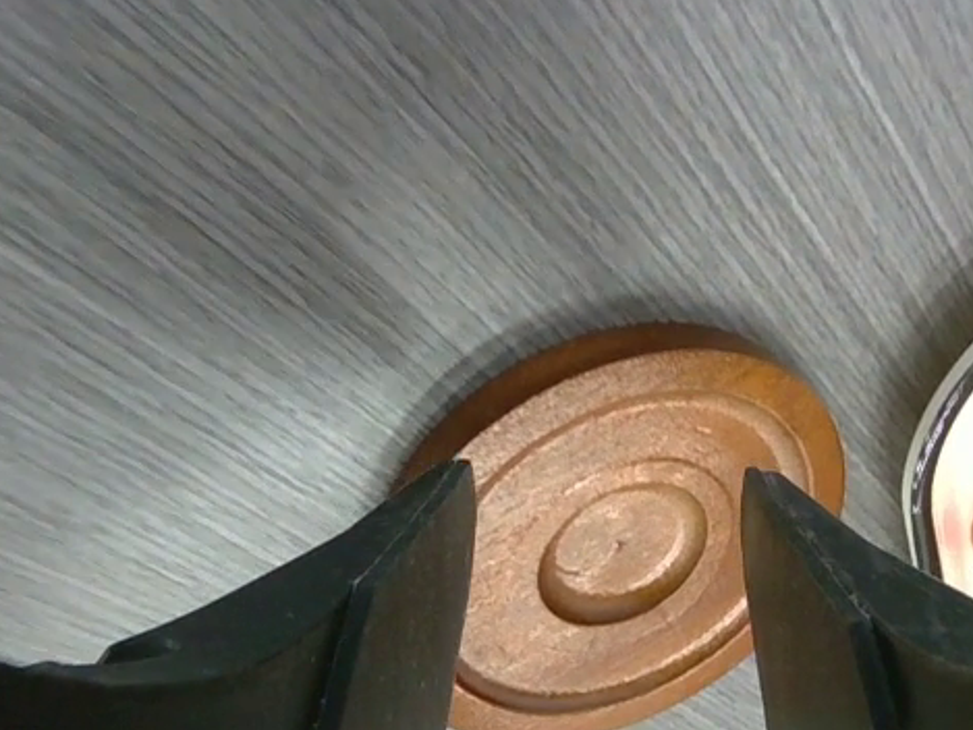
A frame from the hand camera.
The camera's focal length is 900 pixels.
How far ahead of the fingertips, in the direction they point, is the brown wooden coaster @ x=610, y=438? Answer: 2.1cm
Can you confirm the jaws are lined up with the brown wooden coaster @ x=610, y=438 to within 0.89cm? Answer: no
